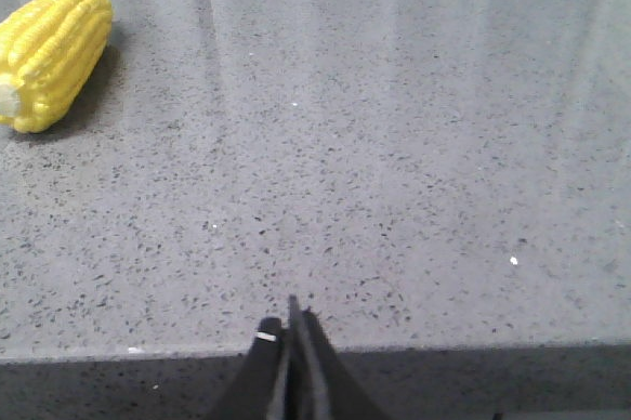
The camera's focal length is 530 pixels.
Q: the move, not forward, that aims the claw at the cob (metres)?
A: left 0.124 m, then up 0.044 m
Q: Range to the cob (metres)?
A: 0.254 m
